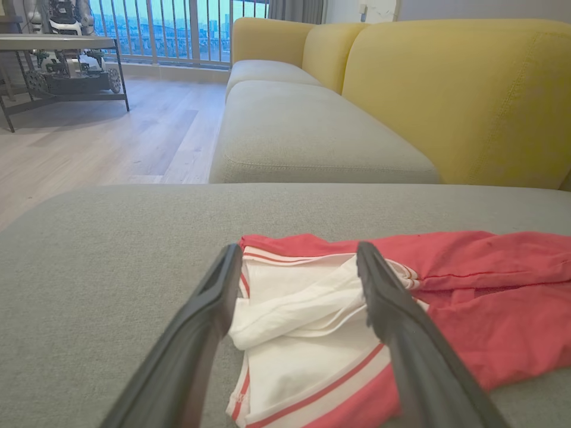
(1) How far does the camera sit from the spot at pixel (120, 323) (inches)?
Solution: The range from the camera to the spot at pixel (120, 323) is 8.8 inches.
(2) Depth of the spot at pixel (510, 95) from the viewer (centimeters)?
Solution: The z-distance from the camera to the spot at pixel (510, 95) is 58.8 centimeters.
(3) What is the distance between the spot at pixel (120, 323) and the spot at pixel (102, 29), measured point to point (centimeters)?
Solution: The direct distance between the spot at pixel (120, 323) and the spot at pixel (102, 29) works out to 424.8 centimeters.
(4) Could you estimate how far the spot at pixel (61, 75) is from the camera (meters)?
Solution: The spot at pixel (61, 75) lies at roughly 2.327 meters from the camera.
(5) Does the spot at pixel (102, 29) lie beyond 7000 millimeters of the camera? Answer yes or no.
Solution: No
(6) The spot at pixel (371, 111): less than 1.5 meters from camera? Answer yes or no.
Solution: Yes
